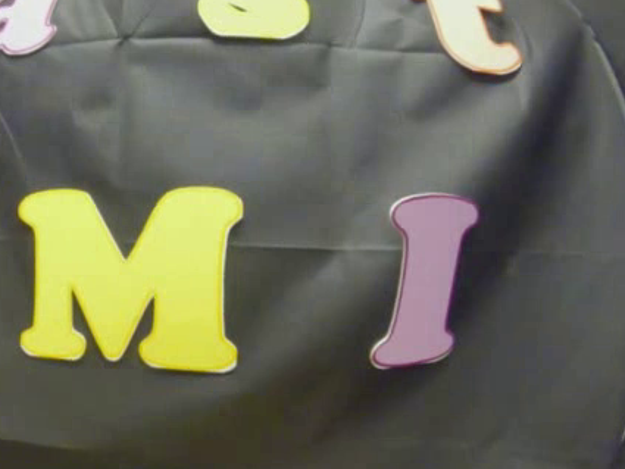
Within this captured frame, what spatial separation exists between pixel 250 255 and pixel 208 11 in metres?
0.510

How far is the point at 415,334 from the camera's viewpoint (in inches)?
29.07

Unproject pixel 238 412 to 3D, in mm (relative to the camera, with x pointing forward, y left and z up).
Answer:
(681, 101, -312)

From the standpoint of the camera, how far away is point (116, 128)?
2.265ft

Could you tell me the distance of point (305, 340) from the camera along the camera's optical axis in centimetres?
69.9

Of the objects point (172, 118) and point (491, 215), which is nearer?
point (172, 118)

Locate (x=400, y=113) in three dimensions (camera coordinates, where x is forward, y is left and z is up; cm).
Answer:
(80.5, -17.1, 23.8)

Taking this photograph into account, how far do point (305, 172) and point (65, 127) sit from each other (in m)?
0.396

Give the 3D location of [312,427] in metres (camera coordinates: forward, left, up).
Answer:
(0.713, -0.019, -0.347)

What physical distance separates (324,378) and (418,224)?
31.3 centimetres

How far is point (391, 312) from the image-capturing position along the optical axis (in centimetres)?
73.5

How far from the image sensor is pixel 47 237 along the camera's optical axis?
0.642m

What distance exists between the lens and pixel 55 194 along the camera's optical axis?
2.147 ft

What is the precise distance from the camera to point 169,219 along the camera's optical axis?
2.246ft

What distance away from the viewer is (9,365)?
59.7 centimetres

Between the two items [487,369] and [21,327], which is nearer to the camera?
[21,327]

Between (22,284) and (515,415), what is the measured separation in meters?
0.904

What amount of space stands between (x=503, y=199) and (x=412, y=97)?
9.85 inches

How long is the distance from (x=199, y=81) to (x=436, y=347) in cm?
61.9

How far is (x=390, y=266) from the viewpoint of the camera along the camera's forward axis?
737 mm
